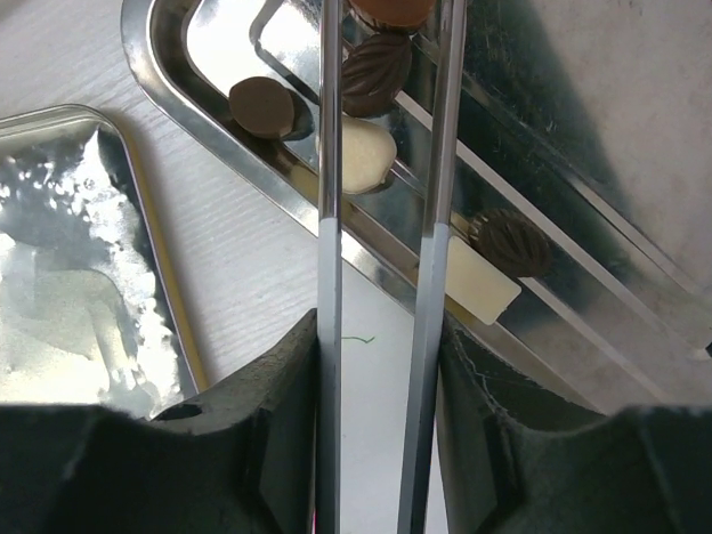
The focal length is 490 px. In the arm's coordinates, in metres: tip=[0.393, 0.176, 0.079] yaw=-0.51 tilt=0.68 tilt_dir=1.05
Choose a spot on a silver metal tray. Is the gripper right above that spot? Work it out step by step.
Silver metal tray: at (42, 320)
Going straight down, the gripper lands at: (379, 273)
Gap right in the picture ≈ -0.154 m
Gap up in the picture ≈ -0.024 m
Picture right, in the arm's axes = (cos(yaw), sin(yaw)) = (cos(-0.51), sin(-0.51)) = (0.873, -0.488)
Picture up, in the arm's axes = (-sin(yaw), cos(yaw)) = (0.488, 0.873)
Move = gap right × picture right + gap up × picture up = -0.154 × (0.873, -0.488) + (-0.024) × (0.488, 0.873) = (-0.146, 0.054) m
New position = tip + move = (0.393, 0.176) + (-0.146, 0.054) = (0.247, 0.230) m
Distance to move = √((-0.146)² + 0.054²) = 0.156 m
Lined up (within 0.02 m)? 0.156 ≥ 0.02, so no
